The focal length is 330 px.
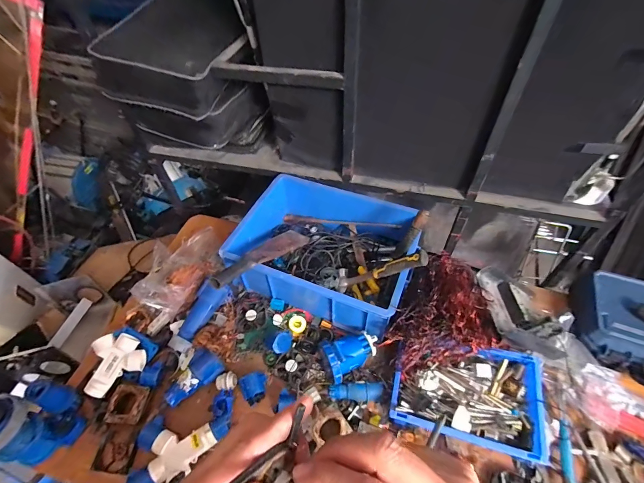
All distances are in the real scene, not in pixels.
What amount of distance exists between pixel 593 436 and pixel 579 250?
0.529 meters

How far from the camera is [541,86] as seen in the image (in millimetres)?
724

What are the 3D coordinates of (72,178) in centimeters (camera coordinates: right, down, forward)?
(-138.7, -34.8, 185.6)

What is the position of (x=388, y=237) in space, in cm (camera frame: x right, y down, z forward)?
(23.5, -1.3, 117.3)

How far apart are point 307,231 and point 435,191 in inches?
16.58

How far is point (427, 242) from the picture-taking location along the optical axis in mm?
1472

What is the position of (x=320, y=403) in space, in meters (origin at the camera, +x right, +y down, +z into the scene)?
(-0.005, 0.405, 0.831)

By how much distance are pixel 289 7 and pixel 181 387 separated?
936 mm

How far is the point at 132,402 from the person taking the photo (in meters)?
0.788

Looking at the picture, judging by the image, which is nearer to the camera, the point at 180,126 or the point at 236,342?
the point at 236,342

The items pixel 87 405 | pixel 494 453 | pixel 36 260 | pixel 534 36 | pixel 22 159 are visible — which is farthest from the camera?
pixel 36 260

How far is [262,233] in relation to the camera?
1079 millimetres

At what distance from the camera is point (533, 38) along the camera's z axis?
0.652 meters

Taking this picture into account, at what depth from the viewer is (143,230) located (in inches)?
69.51

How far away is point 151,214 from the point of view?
5.668 ft

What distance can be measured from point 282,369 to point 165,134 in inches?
33.68

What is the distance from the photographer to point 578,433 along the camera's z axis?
29.98 inches

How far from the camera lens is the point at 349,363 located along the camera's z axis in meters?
0.802

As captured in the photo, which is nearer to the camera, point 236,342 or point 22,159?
point 236,342

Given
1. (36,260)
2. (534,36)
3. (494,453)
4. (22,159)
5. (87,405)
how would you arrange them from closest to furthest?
(534,36) → (494,453) → (87,405) → (22,159) → (36,260)

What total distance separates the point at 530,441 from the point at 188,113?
1.152 metres

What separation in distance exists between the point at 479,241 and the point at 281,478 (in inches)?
54.54

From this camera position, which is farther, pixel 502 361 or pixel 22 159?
pixel 22 159
